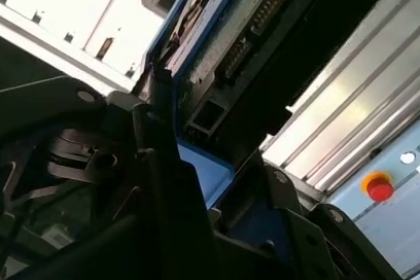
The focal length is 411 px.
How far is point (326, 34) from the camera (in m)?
0.11
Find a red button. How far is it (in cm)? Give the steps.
Position in the image: (376, 188)
Opposite edges: (372, 172), (382, 201)
Apparent size = sqrt((382 - 372)^2 + (201 - 172)^2) = 31 px
Actual size: about 3.8 cm
Distance = focal length * actual size / apparent size = 411 * 3.8 / 31 = 50.4 cm
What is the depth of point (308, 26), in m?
0.11
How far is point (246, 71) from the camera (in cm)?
11.9
